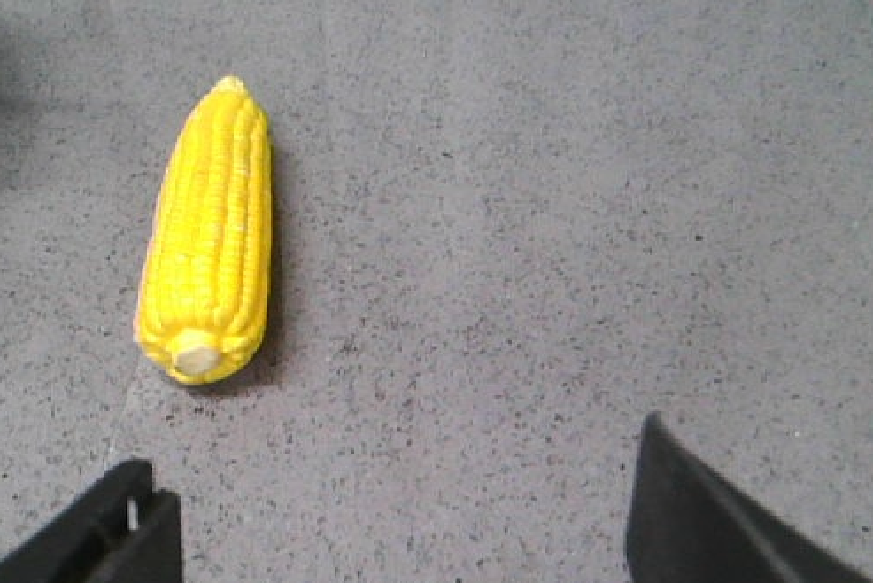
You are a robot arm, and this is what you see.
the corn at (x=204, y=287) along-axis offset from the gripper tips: 195 mm
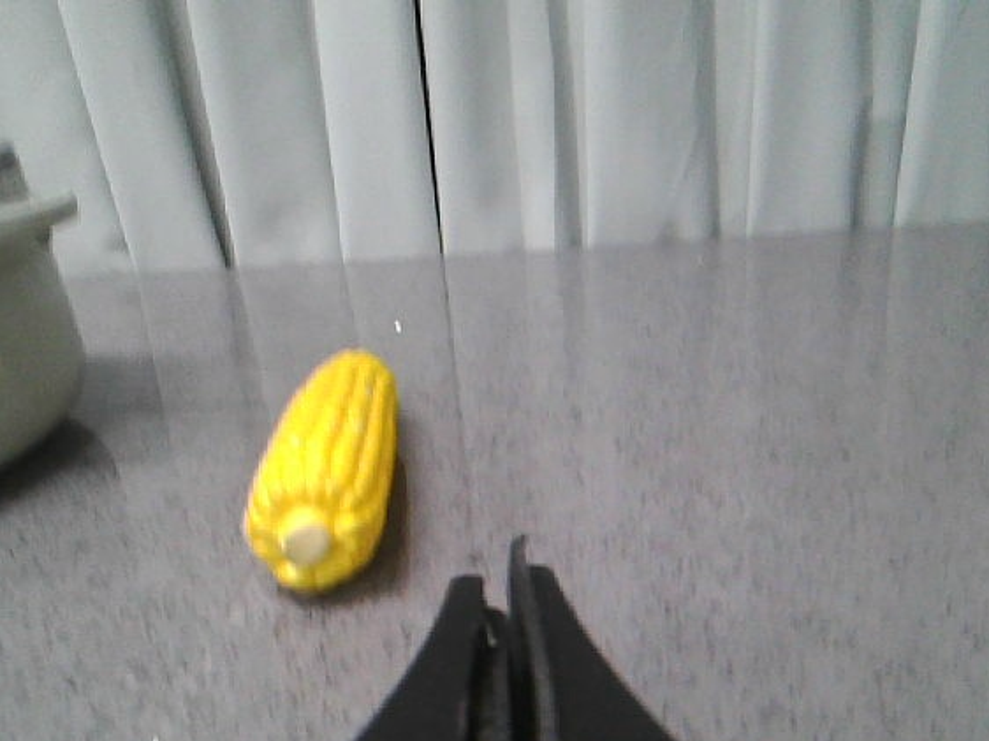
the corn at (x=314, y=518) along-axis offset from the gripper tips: 157 mm
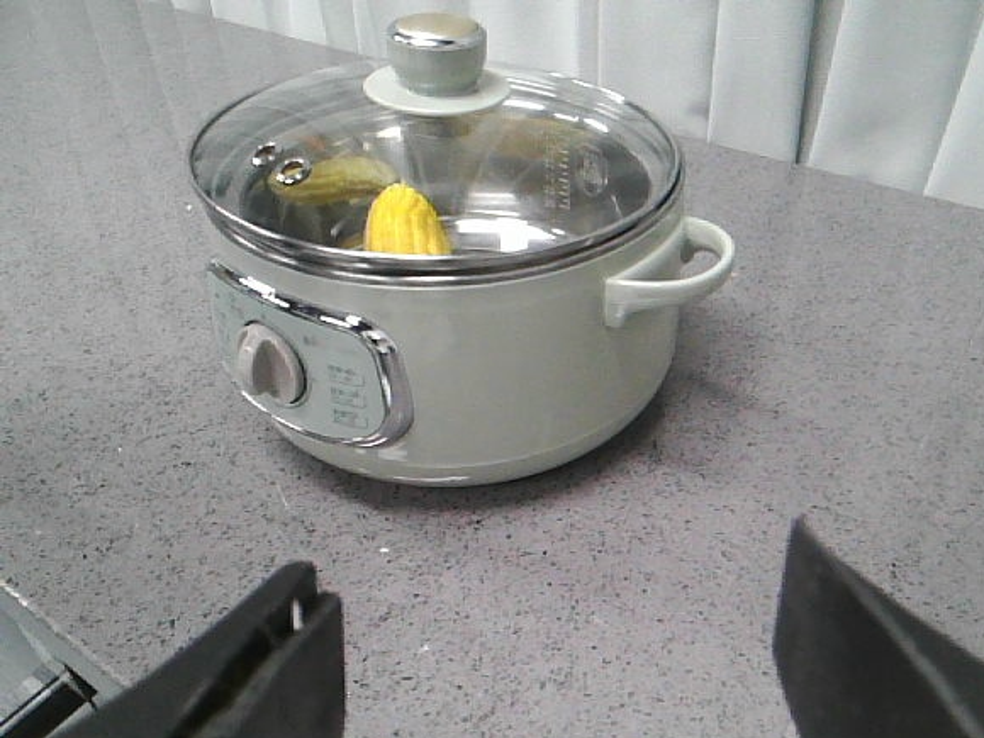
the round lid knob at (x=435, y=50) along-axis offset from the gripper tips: 303 mm
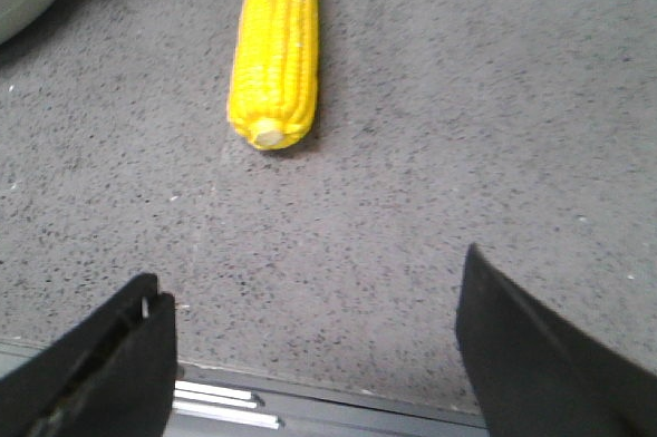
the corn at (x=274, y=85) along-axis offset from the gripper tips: 184 mm
